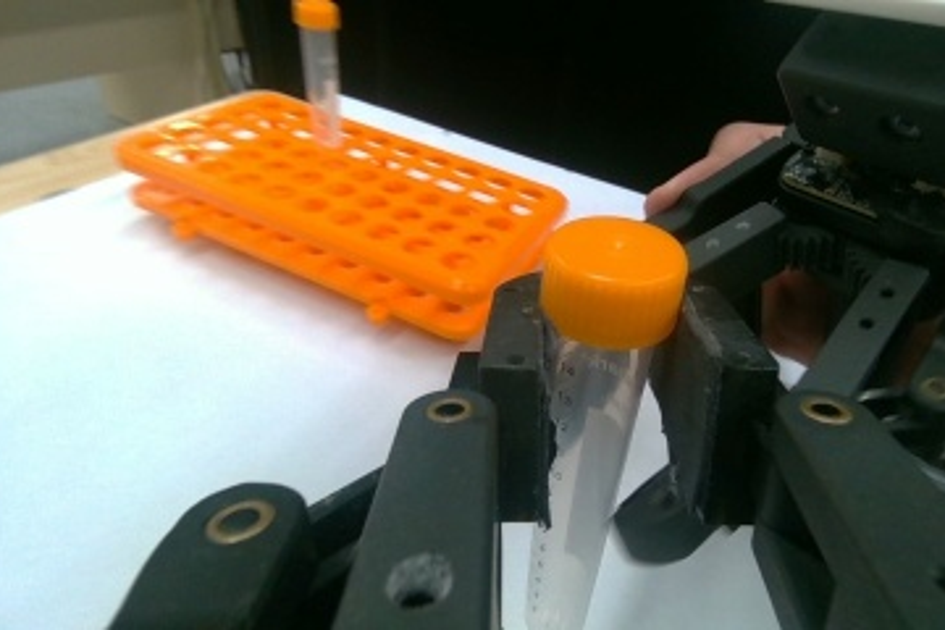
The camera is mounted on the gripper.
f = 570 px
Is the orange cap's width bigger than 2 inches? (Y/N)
N

